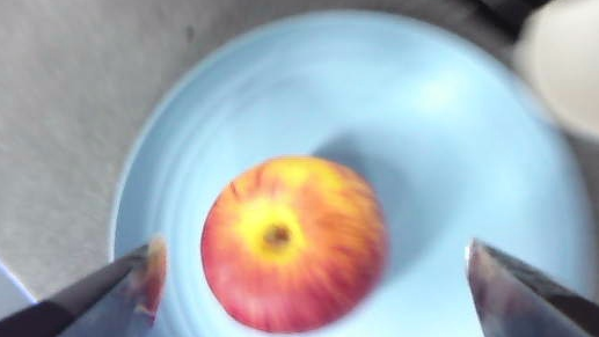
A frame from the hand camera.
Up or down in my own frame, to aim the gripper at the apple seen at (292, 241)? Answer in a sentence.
For pointing at the apple seen at (292, 241), the required vertical shift in the gripper frame is down.
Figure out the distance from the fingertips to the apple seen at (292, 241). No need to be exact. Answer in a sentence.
The gap from the gripper tips to the apple seen at (292, 241) is around 5 cm.
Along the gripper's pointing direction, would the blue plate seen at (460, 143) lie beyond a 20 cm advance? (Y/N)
N
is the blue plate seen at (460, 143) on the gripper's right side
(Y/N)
Y
